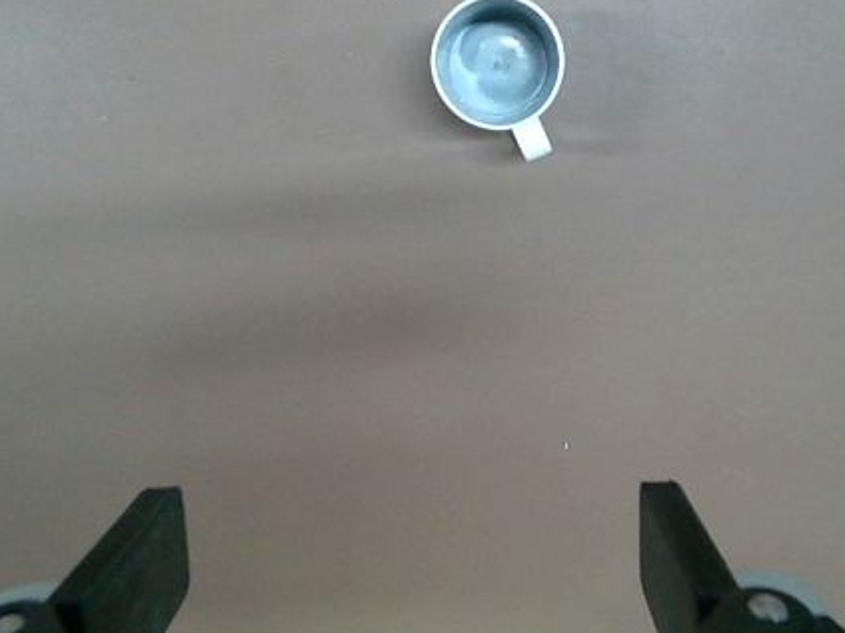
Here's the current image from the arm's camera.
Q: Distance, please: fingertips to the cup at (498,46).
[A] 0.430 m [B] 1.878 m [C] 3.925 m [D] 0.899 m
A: A
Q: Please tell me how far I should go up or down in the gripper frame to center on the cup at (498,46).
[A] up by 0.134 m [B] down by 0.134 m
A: A
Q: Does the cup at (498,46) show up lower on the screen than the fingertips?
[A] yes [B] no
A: B
